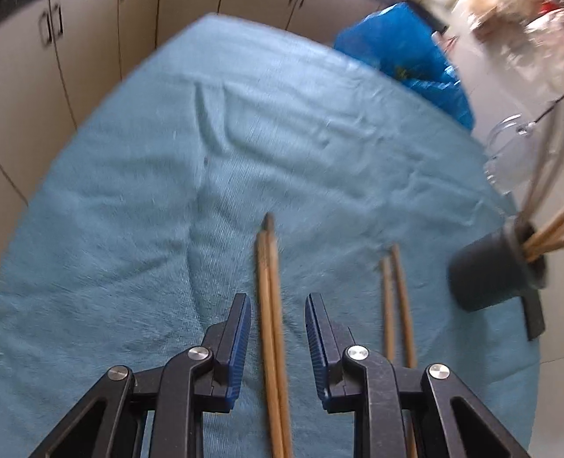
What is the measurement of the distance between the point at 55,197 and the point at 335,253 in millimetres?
238

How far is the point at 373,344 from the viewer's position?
0.635 ft

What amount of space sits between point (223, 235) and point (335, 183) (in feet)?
0.396

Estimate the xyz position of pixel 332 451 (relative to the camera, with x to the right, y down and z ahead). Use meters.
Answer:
(0.038, 0.162, 0.144)

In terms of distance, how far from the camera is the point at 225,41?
1.060 feet

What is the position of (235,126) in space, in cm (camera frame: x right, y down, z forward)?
(-4.5, -10.0, 24.8)

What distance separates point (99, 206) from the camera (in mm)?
171

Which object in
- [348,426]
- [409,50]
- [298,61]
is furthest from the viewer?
[409,50]

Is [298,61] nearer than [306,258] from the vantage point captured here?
No

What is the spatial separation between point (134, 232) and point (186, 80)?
0.626ft

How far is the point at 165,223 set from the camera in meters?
0.184

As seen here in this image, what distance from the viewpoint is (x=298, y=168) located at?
0.812 feet

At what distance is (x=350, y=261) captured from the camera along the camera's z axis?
0.220 m

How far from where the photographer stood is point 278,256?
0.202 m

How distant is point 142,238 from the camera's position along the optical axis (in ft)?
0.571

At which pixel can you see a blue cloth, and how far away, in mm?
[237,136], 242 mm

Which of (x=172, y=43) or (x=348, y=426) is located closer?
(x=348, y=426)

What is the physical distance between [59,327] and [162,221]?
11.1cm
